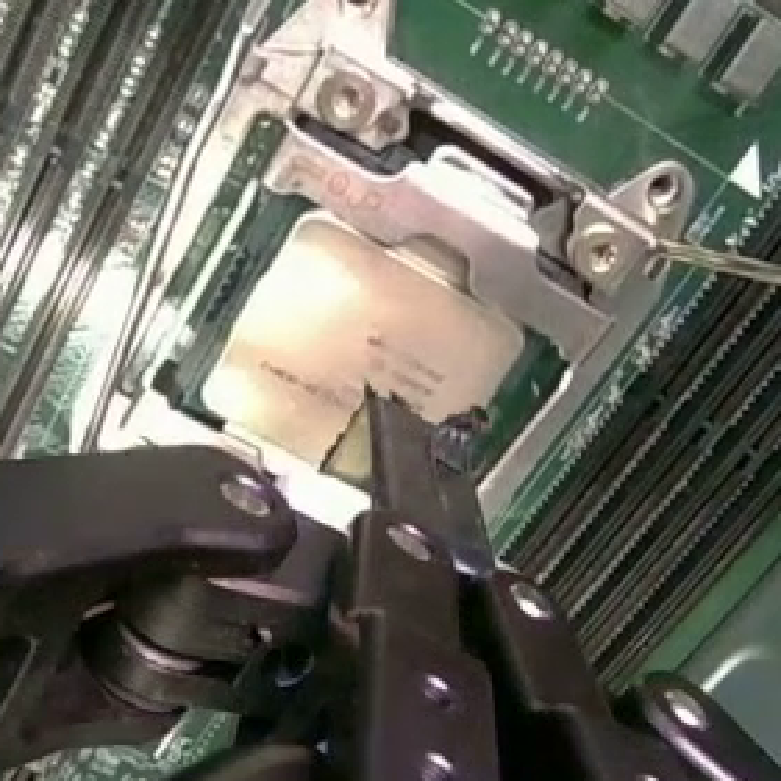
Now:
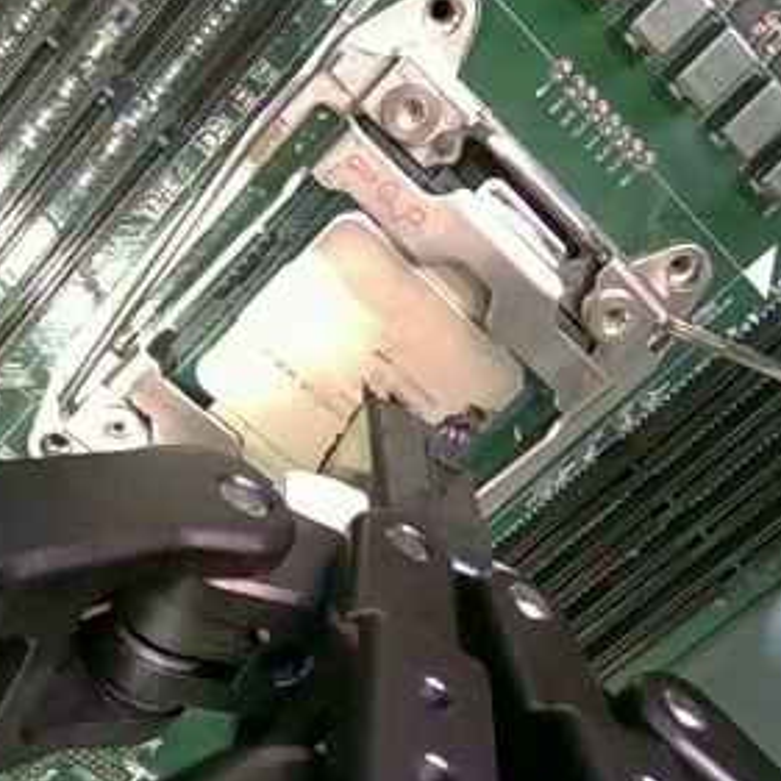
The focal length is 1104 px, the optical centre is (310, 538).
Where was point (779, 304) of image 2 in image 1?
[775, 201]
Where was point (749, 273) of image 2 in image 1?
[735, 177]
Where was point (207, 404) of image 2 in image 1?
[219, 426]
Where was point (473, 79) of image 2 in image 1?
[405, 52]
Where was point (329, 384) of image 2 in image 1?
[332, 380]
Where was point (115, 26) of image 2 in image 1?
[50, 87]
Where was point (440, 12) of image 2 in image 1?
out of view
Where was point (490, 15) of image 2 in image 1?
out of view
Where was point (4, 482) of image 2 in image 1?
on the gripper
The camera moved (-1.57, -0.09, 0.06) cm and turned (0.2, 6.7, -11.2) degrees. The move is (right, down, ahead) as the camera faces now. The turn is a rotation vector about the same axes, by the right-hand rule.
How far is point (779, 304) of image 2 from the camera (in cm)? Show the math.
Match in image 1: (775, 201)
Lens distortion: small
Corrected for the turn = (775, 201) rotated by (-0.2, -6.7, 11.2) degrees = (683, 300)
Parallax in x = 683 − 779 = -96 px
Pixels from centre = 683 − 310 = 373 px
Depth = (focal length × move right − pixels from centre × move ahead) / parallax = (1104 × (-1.57) − 373 × 0.06) / (-96) = (-1733.28 − 22.38) / (-96) = -1755.66 / (-96) = 18.3 cm
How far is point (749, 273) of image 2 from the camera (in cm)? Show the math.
Match in image 1: (735, 177)
Lens distortion: small
Corrected for the turn = (735, 177) rotated by (-0.2, -6.7, 11.2) degrees = (651, 269)
Parallax in x = 651 − 749 = -98 px
Pixels from centre = 651 − 310 = 341 px
Depth = (focal length × move right − pixels from centre × move ahead) / parallax = (1104 × (-1.57) − 341 × 0.06) / (-98) = (-1733.28 − 20.46) / (-98) = -1753.74 / (-98) = 17.9 cm
